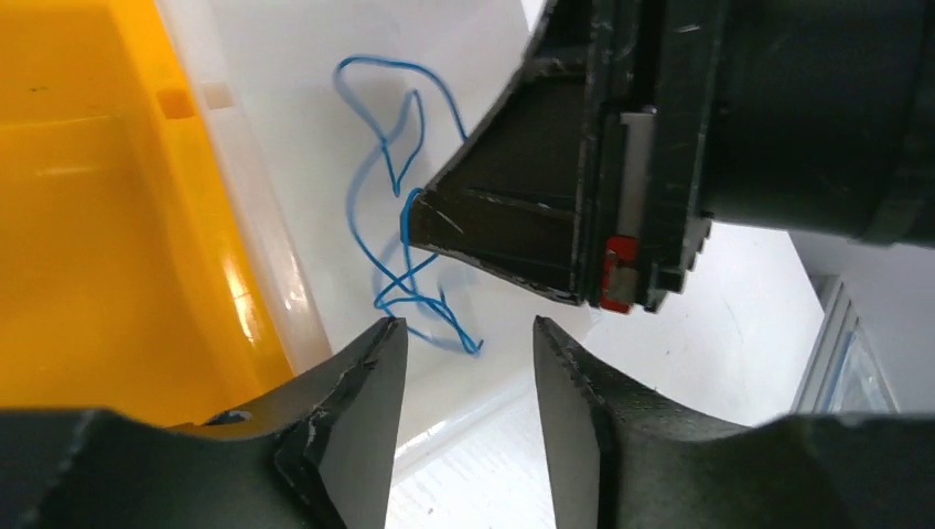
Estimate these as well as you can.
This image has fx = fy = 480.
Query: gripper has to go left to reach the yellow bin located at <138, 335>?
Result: Yes.
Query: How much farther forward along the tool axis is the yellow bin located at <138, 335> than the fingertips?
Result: 10 millimeters.
